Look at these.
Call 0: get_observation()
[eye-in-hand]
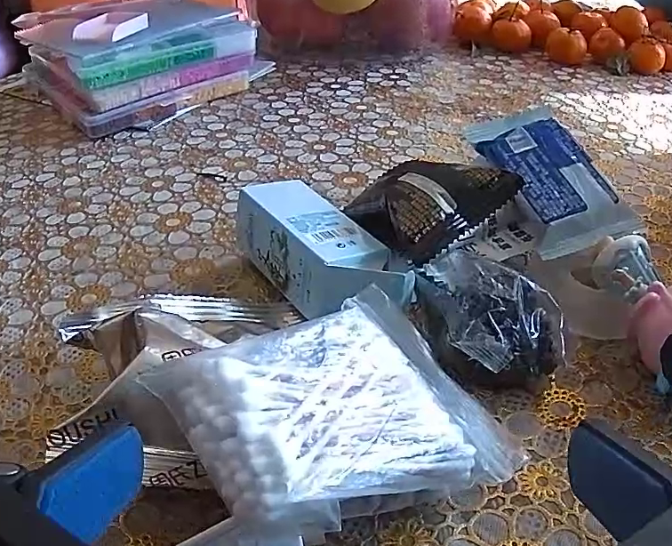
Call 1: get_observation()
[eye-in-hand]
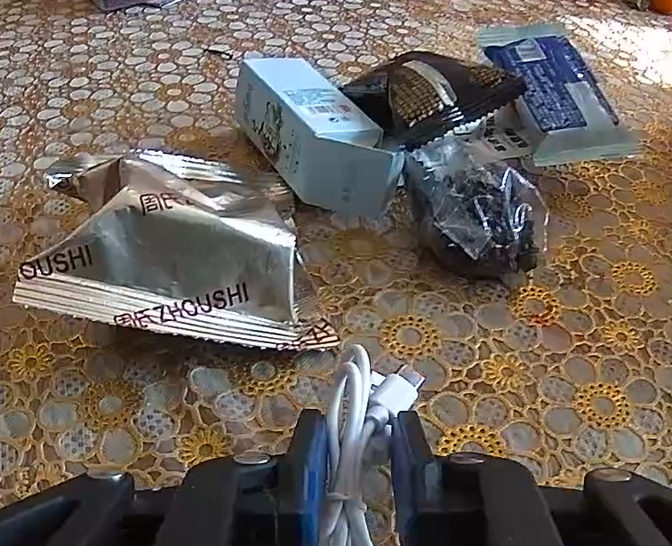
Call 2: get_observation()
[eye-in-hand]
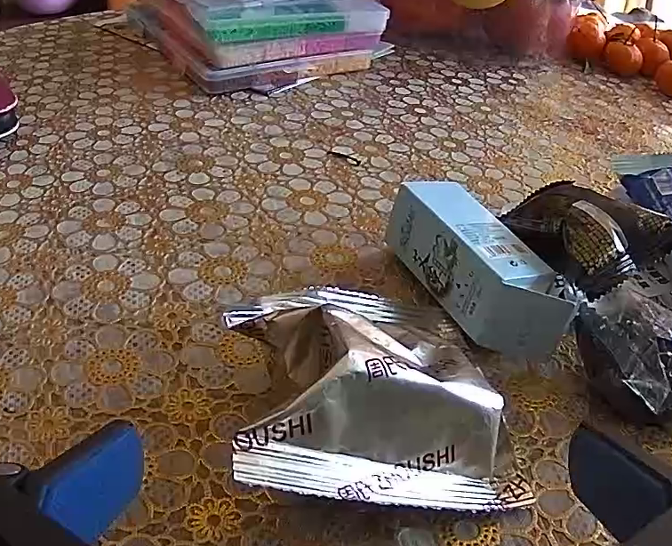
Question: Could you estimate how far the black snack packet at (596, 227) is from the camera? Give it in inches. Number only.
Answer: 9.5

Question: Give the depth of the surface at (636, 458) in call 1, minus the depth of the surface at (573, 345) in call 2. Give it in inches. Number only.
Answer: -2.9

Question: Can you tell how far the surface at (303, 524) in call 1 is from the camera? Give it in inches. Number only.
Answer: 3.9

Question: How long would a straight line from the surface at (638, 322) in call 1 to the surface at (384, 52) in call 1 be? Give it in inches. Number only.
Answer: 8.7

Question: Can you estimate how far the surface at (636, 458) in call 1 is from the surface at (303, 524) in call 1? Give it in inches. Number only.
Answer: 5.1

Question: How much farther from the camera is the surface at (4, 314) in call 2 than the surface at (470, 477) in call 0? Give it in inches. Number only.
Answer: 1.9

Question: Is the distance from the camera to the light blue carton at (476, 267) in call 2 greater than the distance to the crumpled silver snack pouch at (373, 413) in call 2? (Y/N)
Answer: Y

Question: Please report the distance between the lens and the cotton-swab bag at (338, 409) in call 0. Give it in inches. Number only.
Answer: 7.0

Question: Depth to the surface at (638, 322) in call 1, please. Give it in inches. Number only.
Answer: 8.8

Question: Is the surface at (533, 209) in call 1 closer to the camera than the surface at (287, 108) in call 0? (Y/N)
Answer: Y

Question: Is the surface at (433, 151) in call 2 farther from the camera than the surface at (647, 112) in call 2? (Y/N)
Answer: N

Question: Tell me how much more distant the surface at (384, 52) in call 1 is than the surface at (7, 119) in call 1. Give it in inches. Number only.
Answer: 2.7

